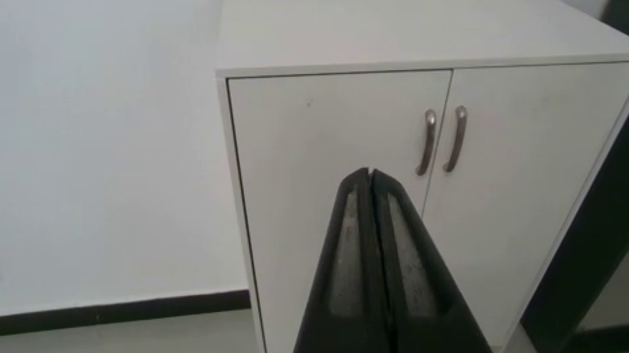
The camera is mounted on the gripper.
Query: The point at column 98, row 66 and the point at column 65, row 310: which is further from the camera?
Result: That would be the point at column 65, row 310.
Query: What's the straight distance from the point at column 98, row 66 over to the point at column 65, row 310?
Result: Just about 0.618 m.
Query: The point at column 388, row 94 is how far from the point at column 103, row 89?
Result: They're about 0.491 m apart.
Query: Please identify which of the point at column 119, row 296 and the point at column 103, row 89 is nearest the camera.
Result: It looks like the point at column 103, row 89 is nearer.
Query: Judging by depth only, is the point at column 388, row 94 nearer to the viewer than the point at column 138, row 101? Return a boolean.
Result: true
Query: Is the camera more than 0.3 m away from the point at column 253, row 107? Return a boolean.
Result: true
